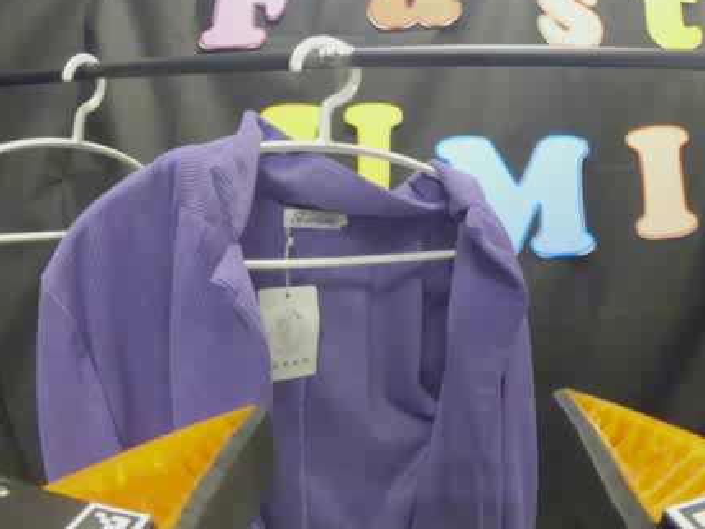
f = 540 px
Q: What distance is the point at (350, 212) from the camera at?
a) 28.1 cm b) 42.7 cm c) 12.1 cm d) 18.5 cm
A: b
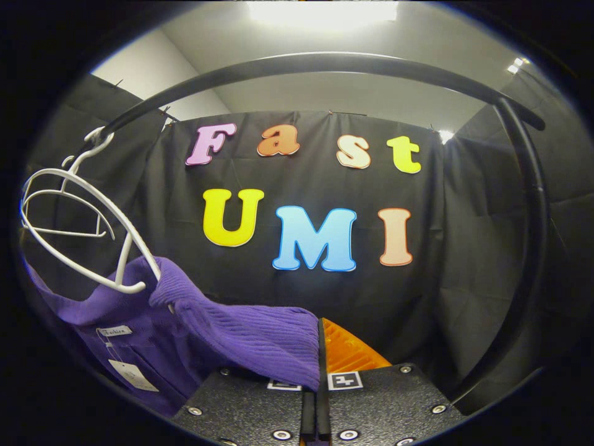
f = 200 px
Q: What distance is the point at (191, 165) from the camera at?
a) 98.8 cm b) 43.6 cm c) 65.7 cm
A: a
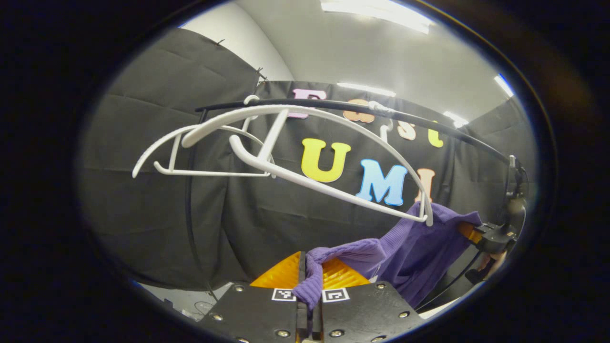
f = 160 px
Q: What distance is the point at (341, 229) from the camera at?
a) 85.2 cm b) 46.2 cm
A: a
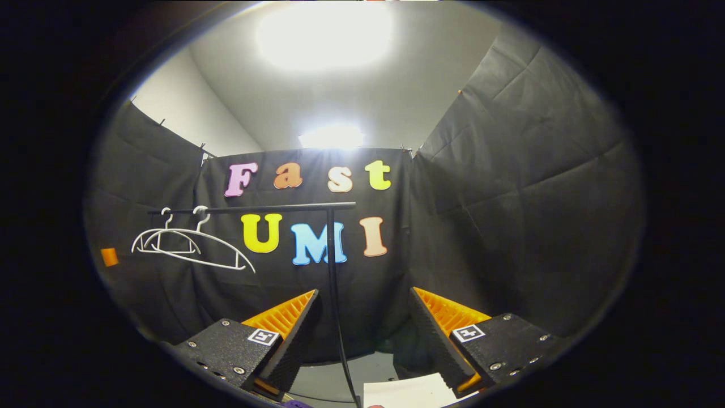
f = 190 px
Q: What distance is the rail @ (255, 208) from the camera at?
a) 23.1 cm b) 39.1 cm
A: b
